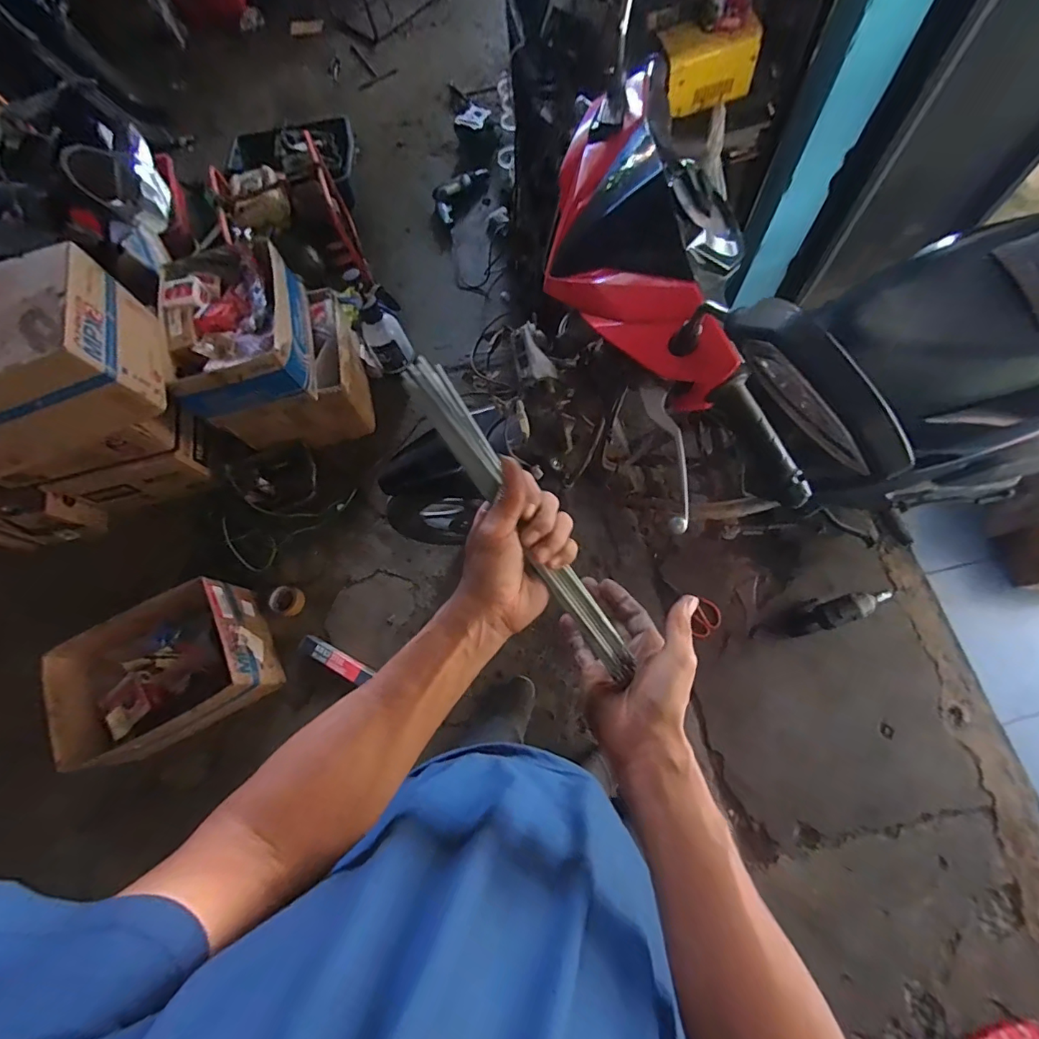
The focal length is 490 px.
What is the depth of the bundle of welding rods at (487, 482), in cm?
39.7
